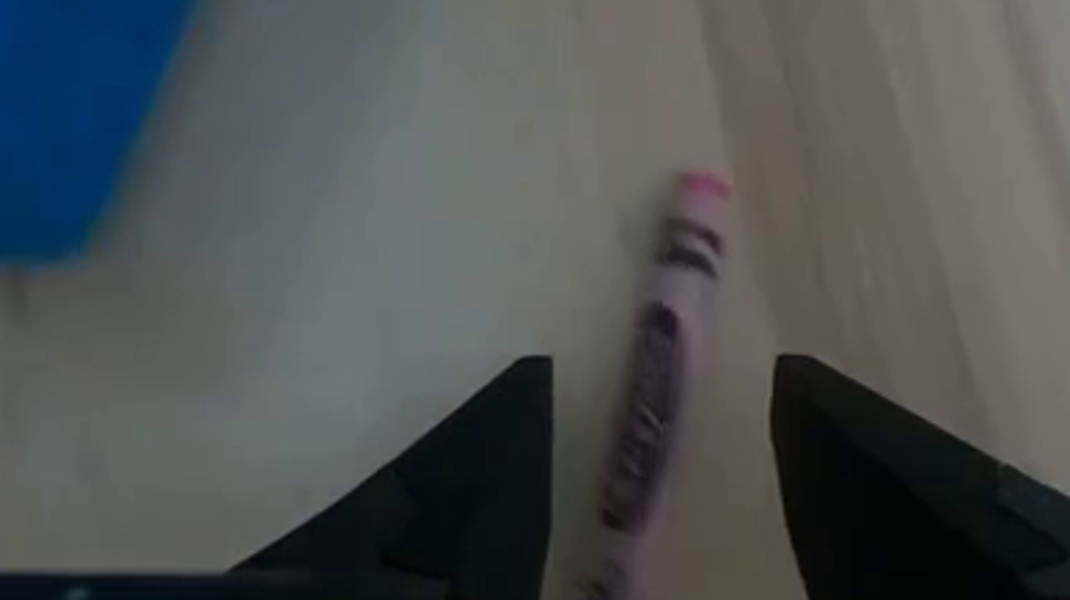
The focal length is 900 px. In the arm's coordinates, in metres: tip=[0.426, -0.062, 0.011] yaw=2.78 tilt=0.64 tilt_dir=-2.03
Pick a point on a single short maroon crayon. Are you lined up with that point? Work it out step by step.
Single short maroon crayon: pixel (647, 383)
Going straight down, the gripper lands at: (655, 400)
Gap right in the image ≈ -0.001 m
Gap up in the image ≈ 0.002 m
Image right, in the arm's axes = (cos(yaw), sin(yaw)) = (cos(2.78), sin(2.78)) = (-0.935, 0.354)
Image up, in the arm's axes = (-sin(yaw), cos(yaw)) = (-0.354, -0.935)
Move = gap right * image right + gap up * image up = -0.001 * (-0.935, 0.354) + 0.002 * (-0.354, -0.935) = (0.000, -0.002) m
Target = tip + move = (0.426, -0.062) + (0.000, -0.002) = (0.426, -0.064) m
Length of the move = sqrt(0.000^2 + (-0.002)^2) = 0.002 m
Lined up (within 0.02 m)? 0.002 < 0.02, so yes
